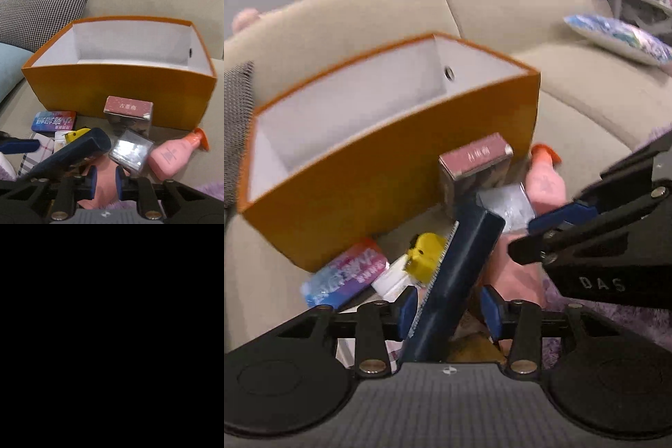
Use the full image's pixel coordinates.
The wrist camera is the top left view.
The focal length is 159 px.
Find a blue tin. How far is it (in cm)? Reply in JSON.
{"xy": [54, 121], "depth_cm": 27.4}
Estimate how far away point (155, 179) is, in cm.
19.8
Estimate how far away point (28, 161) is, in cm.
24.2
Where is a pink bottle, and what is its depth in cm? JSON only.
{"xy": [171, 156], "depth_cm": 18.4}
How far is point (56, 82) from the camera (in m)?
0.228
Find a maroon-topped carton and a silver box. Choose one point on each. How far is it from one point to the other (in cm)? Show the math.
Maroon-topped carton: at (129, 115), depth ≈ 17.3 cm
Silver box: at (131, 151), depth ≈ 19.1 cm
Offset across the image ≈ 4.1 cm
Depth offset = 19.1 - 17.3 = 1.8 cm
Total distance = √(offset across the image² + depth offset²) = √(4.1² + 1.8²) = 4.5 cm
